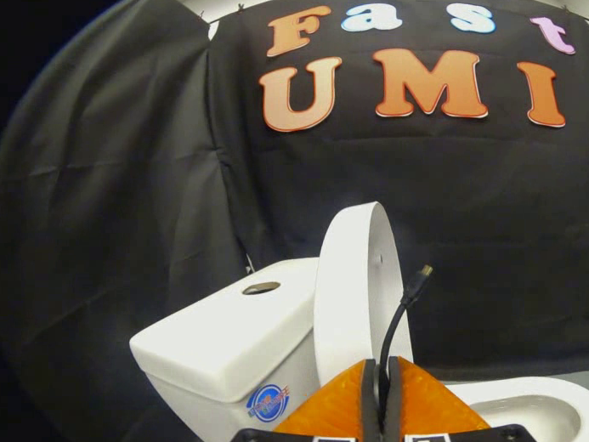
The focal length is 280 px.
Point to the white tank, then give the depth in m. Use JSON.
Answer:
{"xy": [230, 342], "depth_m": 0.249}

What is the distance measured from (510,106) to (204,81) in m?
1.27

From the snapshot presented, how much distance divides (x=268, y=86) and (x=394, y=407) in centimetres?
121.9

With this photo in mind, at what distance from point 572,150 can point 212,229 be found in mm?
1487

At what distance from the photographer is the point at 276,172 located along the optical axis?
3.636 ft

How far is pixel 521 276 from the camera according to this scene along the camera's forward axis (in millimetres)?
781

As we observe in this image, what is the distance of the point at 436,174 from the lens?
866mm

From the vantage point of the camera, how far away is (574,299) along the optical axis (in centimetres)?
67.2

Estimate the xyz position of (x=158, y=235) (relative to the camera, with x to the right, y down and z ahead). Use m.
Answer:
(-0.530, 0.045, 0.978)

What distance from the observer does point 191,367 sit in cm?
21.1

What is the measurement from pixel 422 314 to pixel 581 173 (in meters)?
0.95

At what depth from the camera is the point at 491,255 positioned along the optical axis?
0.82 metres

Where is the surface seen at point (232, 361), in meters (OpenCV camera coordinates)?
(-0.066, 0.139, 0.220)

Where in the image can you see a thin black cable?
(388, 340)

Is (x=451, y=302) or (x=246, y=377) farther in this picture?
(x=451, y=302)

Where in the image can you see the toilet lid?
(358,291)

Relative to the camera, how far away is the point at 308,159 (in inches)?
41.02

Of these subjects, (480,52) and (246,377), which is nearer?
(246,377)

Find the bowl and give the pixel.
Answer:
[545,413]

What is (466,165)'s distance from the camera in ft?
2.68
